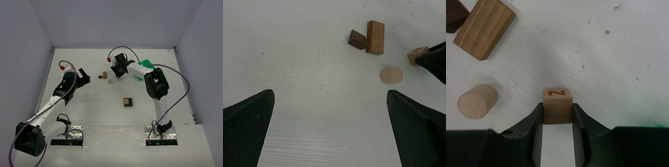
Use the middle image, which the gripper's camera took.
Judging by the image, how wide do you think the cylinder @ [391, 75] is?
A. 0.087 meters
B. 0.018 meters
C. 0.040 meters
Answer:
C. 0.040 meters
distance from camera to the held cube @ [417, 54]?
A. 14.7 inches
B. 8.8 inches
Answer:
A. 14.7 inches
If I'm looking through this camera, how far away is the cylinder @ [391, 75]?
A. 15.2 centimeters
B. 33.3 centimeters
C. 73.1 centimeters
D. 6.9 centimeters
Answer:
B. 33.3 centimeters
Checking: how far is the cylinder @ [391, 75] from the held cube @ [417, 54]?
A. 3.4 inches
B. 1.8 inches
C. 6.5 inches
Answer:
A. 3.4 inches
